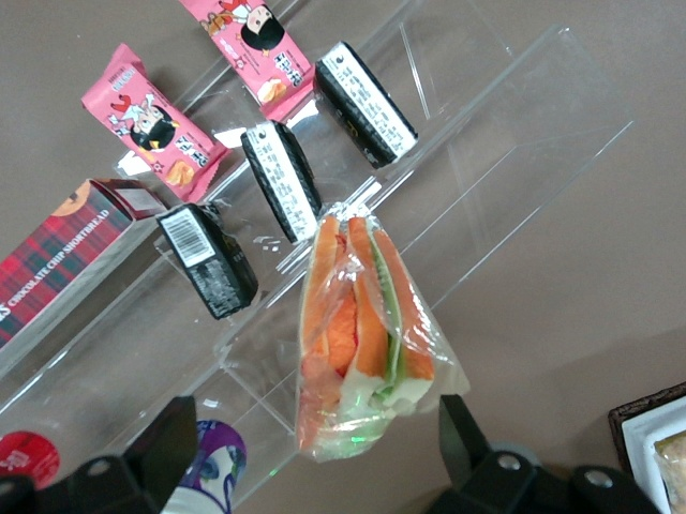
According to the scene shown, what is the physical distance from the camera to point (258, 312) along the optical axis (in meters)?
0.257

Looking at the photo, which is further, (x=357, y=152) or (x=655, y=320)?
(x=655, y=320)

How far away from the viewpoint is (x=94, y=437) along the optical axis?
0.407 metres

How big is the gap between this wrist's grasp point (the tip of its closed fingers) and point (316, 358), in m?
0.016

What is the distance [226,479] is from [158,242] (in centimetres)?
23.3

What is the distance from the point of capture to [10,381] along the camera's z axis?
39.1 cm

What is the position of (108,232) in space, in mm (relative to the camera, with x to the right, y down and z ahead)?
(-161, -17, 276)

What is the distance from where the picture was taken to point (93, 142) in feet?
1.217

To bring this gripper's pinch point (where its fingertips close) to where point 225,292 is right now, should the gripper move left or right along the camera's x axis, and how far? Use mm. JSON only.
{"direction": "left", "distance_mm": 66}

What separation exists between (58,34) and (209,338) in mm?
301

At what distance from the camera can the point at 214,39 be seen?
0.998 ft

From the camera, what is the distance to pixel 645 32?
1.279ft

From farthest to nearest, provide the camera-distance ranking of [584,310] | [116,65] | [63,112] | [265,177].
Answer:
1. [584,310]
2. [63,112]
3. [116,65]
4. [265,177]

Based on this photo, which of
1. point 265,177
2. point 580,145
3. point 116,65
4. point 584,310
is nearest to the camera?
point 265,177

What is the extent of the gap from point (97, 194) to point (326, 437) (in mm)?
215

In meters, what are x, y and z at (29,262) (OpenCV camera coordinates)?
(-0.213, 0.004, 0.273)

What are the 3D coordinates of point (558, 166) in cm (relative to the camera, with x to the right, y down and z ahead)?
(20.7, -8.9, 40.2)

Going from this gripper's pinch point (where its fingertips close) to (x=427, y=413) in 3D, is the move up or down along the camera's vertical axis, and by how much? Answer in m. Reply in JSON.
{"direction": "down", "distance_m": 0.111}

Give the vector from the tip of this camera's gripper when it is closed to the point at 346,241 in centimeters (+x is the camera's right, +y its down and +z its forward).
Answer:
(0.9, -6.2, 7.0)

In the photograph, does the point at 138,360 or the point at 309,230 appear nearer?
the point at 309,230

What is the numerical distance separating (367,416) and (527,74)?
1.191ft

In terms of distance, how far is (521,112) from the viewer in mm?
392

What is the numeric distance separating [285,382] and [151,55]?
325 mm

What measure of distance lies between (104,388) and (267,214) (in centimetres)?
23.3

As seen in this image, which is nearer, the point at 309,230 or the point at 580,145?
the point at 309,230

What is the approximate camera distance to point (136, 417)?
1.327ft

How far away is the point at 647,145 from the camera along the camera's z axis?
0.406m
